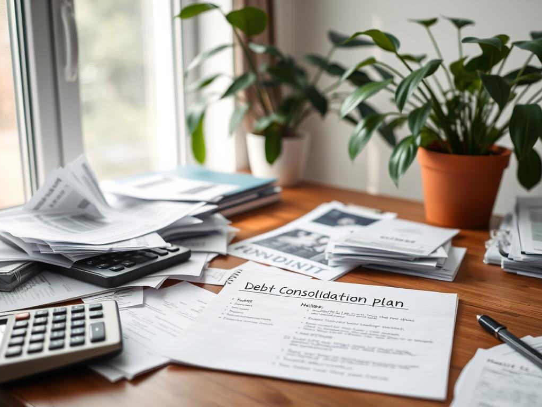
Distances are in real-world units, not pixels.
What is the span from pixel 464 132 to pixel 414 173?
1.31 ft

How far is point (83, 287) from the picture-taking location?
2.68ft

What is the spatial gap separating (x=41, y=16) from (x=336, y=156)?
2.81ft

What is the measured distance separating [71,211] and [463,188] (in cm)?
76

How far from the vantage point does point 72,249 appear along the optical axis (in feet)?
2.75

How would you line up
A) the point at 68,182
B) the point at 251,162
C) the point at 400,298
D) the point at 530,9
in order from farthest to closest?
the point at 251,162 > the point at 530,9 > the point at 68,182 > the point at 400,298

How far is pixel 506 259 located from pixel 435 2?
72cm

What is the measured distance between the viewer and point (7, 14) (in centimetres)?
113

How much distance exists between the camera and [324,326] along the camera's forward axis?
0.70 metres

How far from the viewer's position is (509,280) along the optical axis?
0.88 m

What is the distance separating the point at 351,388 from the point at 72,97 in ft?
3.13

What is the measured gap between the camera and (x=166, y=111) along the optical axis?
61.0 inches

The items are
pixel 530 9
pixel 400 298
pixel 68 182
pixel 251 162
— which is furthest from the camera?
pixel 251 162

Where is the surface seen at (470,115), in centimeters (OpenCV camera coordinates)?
(39, -17, 106)

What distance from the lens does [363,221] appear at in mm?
1147

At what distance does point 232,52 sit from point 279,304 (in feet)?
3.00

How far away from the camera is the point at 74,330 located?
63 cm

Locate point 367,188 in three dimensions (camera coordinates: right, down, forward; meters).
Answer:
(0.28, -0.04, 1.57)

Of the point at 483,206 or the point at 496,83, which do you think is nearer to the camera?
the point at 496,83

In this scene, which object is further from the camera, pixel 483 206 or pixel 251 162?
pixel 251 162

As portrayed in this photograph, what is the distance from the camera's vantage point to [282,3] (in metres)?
1.56

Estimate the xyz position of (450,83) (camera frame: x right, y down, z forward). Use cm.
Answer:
(38, -25, 113)
